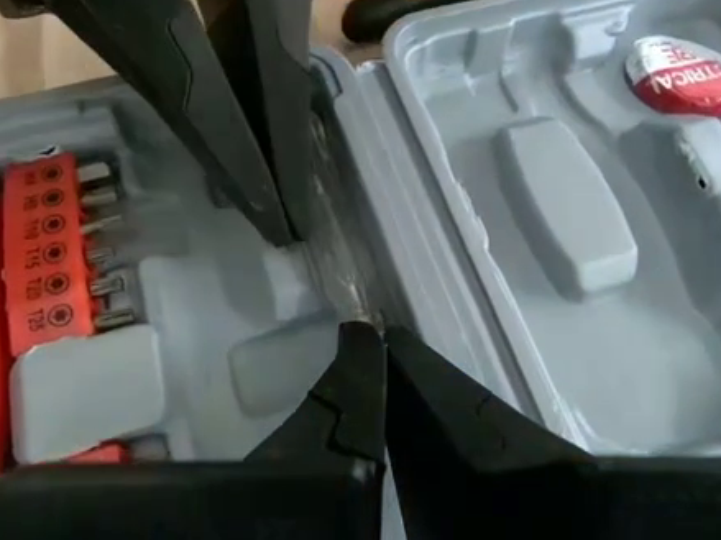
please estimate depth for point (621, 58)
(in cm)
16.4 cm
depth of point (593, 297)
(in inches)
5.6 in
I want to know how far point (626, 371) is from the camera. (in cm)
13.7 cm
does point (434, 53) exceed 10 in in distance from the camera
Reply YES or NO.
NO
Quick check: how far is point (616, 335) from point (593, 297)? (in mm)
11 mm
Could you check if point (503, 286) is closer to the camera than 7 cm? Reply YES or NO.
NO
